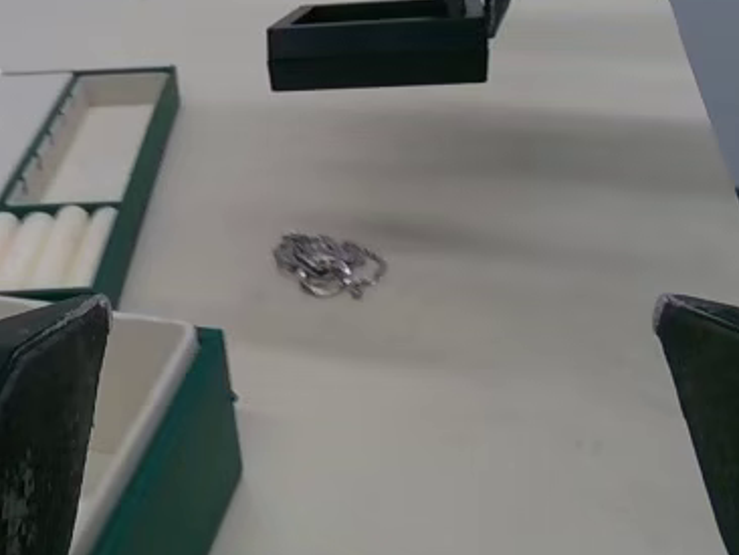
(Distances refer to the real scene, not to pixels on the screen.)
Q: how far is it the spot at <477, 404> to the spot at <166, 362>
Say it as you would aloud.
A: ten centimetres
Q: I want to know how far the spot at <309, 319> is from the camera. Say it as you would aloud.
A: thirty centimetres
Q: How far away from the viewer does the spot at <336, 311> sit? Say it as you would aloud.
A: thirty centimetres
Q: What's the length of the vector from the spot at <309, 319> to the spot at <267, 206>? Say it as you would aloud.
A: eight centimetres
Q: Compute the depth of the spot at <89, 382> in camera coordinates. Say it as you would aloud.
A: nine centimetres
